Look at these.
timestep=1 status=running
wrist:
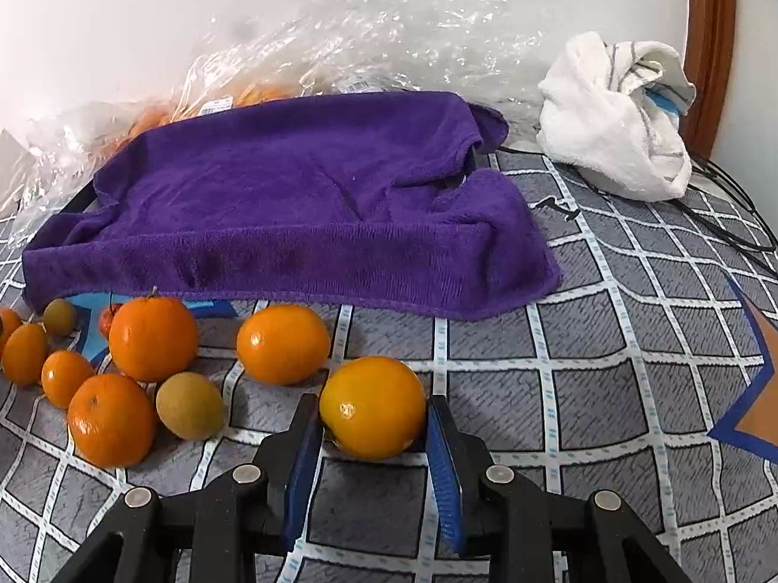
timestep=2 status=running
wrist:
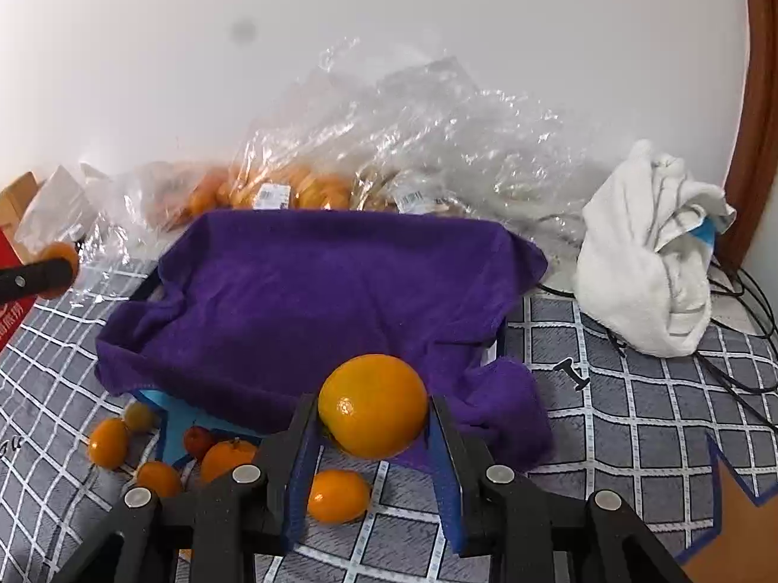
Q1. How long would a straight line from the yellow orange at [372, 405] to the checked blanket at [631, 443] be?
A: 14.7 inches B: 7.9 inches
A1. B

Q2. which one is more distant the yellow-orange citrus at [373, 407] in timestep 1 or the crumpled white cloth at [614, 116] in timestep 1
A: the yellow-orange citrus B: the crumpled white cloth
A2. B

